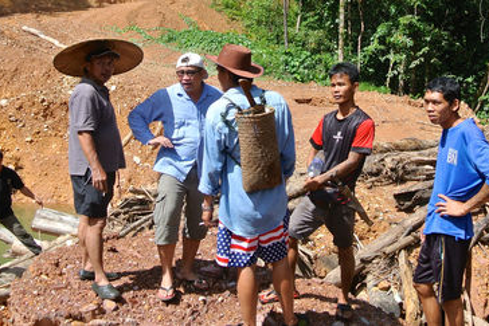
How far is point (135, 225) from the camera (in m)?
5.434
